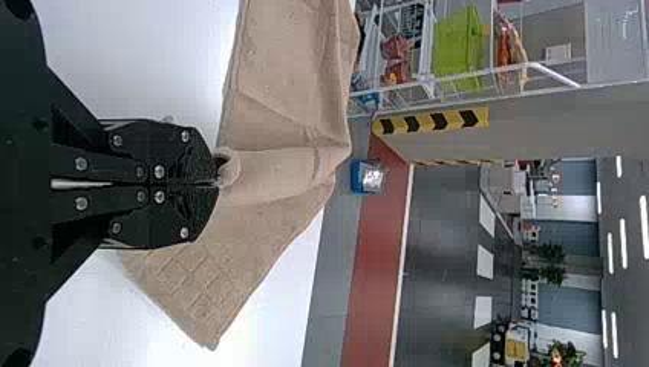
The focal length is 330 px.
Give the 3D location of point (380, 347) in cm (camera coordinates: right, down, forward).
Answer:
(39.9, 130.3, 259.5)

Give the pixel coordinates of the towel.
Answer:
[283,164]

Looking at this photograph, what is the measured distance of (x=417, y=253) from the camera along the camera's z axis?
3.333m

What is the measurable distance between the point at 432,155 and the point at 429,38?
0.987m

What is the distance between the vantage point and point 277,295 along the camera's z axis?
1.534ft

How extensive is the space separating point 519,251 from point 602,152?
10507mm

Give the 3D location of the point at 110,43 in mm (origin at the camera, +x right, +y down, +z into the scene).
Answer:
(-194, -123, 292)

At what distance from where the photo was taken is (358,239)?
230.9 cm

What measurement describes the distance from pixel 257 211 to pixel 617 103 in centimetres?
207.1

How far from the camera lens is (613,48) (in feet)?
4.574

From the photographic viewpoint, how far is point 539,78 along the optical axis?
1859 millimetres

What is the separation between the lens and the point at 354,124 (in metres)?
2.245

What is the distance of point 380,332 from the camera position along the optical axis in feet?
8.525

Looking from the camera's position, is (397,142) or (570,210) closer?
(397,142)

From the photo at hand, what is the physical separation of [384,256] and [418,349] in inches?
52.91

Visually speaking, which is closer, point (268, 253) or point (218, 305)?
point (218, 305)

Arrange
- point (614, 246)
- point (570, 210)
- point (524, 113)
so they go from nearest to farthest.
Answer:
1. point (524, 113)
2. point (614, 246)
3. point (570, 210)

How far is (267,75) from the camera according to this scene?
45.5 centimetres
